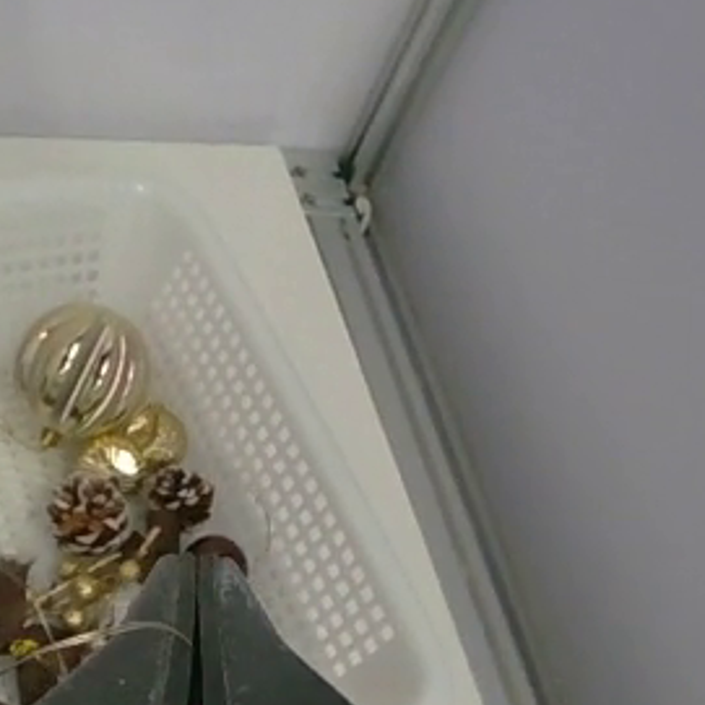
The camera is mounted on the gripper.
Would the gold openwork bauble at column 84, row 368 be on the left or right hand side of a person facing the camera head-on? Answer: right
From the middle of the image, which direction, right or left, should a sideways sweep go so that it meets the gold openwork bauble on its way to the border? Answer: left
